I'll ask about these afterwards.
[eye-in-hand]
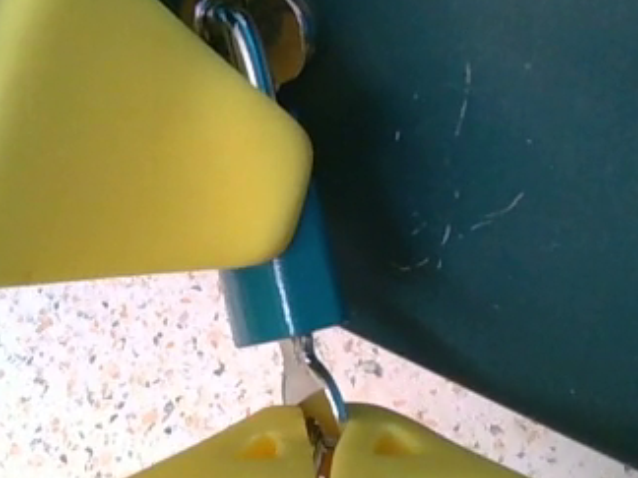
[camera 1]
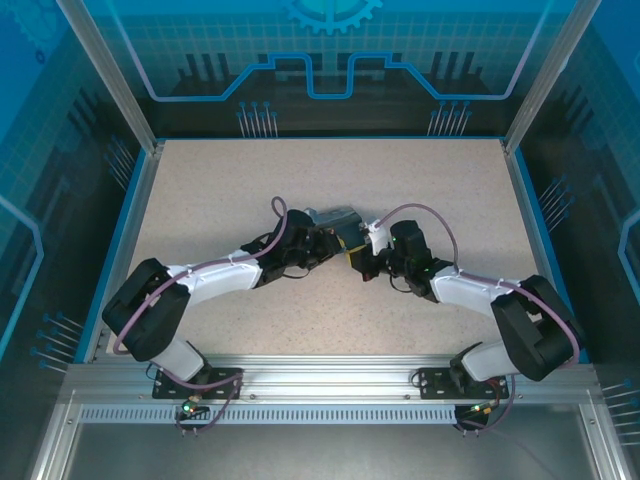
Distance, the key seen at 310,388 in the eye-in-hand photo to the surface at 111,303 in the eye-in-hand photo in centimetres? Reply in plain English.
Straight-line distance, the key seen at 310,388 in the eye-in-hand photo to the surface at 111,303 in the eye-in-hand photo: 16.4 cm.
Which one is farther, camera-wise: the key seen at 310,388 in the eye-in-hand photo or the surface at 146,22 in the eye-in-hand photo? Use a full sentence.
Comparing how far the key seen at 310,388 in the eye-in-hand photo and the surface at 146,22 in the eye-in-hand photo are from the camera, the farther is the key seen at 310,388 in the eye-in-hand photo.
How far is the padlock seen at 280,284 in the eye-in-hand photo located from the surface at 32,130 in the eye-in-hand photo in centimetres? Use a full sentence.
The direct distance between the padlock seen at 280,284 in the eye-in-hand photo and the surface at 32,130 in the eye-in-hand photo works out to 3.3 cm.
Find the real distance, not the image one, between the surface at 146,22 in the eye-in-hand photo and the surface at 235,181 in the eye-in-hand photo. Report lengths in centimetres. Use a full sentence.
Measured point to point, the surface at 146,22 in the eye-in-hand photo and the surface at 235,181 in the eye-in-hand photo are 1.8 cm apart.
